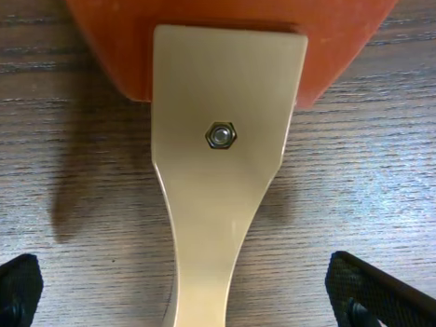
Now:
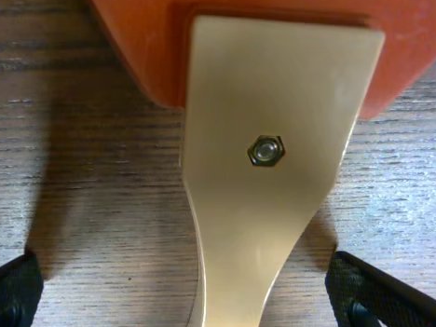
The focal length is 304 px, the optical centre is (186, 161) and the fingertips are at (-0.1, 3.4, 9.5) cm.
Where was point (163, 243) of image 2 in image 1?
[142, 226]
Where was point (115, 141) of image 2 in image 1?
[96, 133]
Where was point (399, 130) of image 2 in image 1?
[340, 119]
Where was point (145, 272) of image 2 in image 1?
[127, 254]
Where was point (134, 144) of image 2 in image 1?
[113, 136]
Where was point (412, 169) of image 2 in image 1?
[355, 153]
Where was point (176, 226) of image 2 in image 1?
[153, 210]
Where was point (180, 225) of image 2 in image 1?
[156, 209]
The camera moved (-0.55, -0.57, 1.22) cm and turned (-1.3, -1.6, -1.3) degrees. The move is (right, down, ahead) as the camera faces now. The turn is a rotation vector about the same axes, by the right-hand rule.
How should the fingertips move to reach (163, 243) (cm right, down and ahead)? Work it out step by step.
Same point in image 1: (142, 226)
Lens distortion: small
Without the rotation = (142, 226) rotated by (1.3, 1.6, 1.3) degrees = (149, 218)
Shift in y = 218 − 243 = -25 px
Pixels from centre = 218 − 161 = 57 px
Depth = (focal length × move down − pixels from centre × move ahead) / shift = (304 × (-0.57) − 57 × 1.22) / (-25) = (-173.28 − 69.54) / (-25) = -242.82 / (-25) = 9.7 cm
Right of the camera = (x − centre x) × depth / focal length = (163 − 186) × 9.7 / 304 = -0.7 cm
Down from the camera = (y − centre y) × depth / focal length = (243 − 161) × 9.7 / 304 = 2.6 cm
Offset = (right, down, depth) − fingertips = (-0.7, 2.6, 9.7) − (-0.1, 3.4, 9.5) = (-0.6, -0.8, 0.2) cm
Between the fingers? yes
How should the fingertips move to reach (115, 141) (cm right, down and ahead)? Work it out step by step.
Same point in image 1: (96, 133)
Lens distortion: small
Without the rotation = (96, 133) rotated by (1.3, 1.6, 1.3) degrees = (106, 124)
Shift in y = 124 − 141 = -17 px
Pixels from centre = 124 − 161 = -37 px
Depth = (focal length × move down − pixels from centre × move ahead) / shift = (304 × (-0.57) − (-37) × 1.22) / (-17) = (-173.28 − (-45.14)) / (-17) = -128.14 / (-17) = 7.5 cm
Right of the camera = (x − centre x) × depth / focal length = (115 − 186) × 7.5 / 304 = -1.8 cm
Down from the camera = (y − centre y) × depth / focal length = (141 − 161) × 7.5 / 304 = -0.5 cm
Offset = (right, down, depth) − fingertips = (-1.8, -0.5, 7.5) − (-0.1, 3.4, 9.5) = (-1.7, -3.9, -2.0) cm
Between the fingers? no
